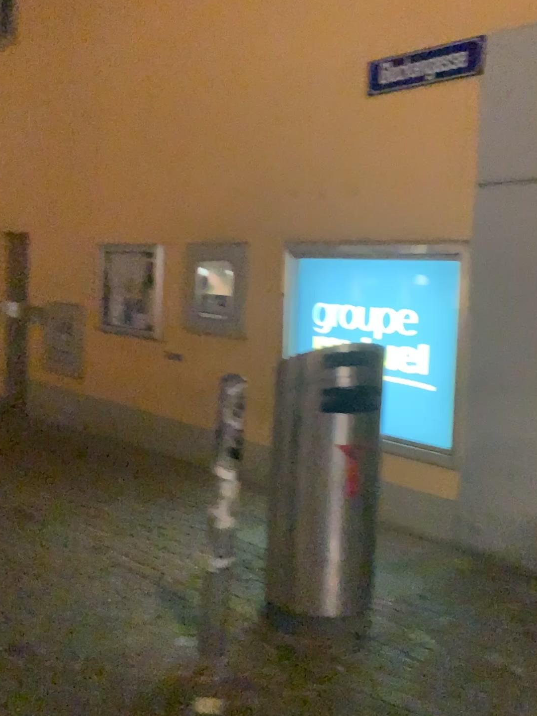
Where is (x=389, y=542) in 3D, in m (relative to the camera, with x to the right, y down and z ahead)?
(0.71, 1.07, 4.65)

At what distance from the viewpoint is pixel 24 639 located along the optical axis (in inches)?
135

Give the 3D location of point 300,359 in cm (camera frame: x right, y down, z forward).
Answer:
(14, 1, 345)

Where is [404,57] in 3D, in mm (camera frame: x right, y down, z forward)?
(815, -1796, 4658)

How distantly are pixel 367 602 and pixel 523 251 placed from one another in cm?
195

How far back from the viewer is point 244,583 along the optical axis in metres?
3.90

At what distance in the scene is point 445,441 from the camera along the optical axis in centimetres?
472

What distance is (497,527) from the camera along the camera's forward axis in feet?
14.2

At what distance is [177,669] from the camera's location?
10.4 feet

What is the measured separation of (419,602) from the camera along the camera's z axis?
3847 mm

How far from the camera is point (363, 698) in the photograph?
9.86ft

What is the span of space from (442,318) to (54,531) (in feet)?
8.62

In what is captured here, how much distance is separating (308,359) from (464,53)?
2.16 m

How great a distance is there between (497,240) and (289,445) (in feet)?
5.61

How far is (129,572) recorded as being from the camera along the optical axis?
4.20 metres

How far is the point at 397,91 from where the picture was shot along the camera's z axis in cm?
473

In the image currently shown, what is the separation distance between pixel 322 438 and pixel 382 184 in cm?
209
